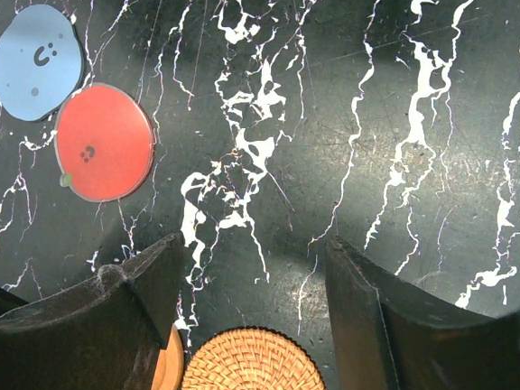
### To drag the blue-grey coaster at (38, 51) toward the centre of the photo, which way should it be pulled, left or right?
Right.

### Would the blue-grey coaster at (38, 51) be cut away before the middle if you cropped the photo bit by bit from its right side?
No.

